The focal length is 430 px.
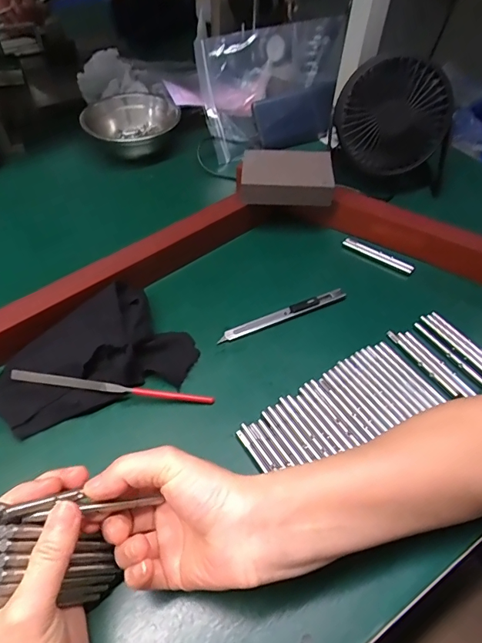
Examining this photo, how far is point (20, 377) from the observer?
0.338m

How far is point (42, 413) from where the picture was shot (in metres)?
0.340

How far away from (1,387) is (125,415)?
97 millimetres

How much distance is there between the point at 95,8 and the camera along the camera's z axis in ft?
2.945

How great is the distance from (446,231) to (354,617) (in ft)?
1.135

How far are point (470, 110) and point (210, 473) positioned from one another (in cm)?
216.5

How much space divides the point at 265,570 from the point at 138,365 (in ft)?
0.632

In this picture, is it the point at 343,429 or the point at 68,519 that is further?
the point at 343,429

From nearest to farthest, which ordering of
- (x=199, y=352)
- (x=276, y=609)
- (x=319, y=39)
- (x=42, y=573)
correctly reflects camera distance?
(x=42, y=573) → (x=276, y=609) → (x=199, y=352) → (x=319, y=39)

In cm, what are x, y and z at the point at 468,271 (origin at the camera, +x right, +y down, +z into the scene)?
(23.0, -5.0, 43.6)

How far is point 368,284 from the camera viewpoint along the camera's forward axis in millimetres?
471

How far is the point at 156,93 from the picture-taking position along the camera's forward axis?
0.615 m

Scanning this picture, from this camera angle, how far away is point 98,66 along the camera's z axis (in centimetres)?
59.7

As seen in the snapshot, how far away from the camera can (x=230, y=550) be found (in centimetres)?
22.0

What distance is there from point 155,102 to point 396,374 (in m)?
0.481

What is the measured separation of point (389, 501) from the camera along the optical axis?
0.239 meters

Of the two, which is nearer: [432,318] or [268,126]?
[432,318]

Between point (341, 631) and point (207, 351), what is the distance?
22.4cm

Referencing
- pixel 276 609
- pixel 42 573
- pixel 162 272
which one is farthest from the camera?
pixel 162 272

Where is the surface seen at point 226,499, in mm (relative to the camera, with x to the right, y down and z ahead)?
(-7, 93, 226)

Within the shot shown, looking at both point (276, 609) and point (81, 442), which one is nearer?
point (276, 609)

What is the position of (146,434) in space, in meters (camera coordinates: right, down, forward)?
(-0.077, 0.093, 0.354)

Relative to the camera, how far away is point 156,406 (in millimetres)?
354
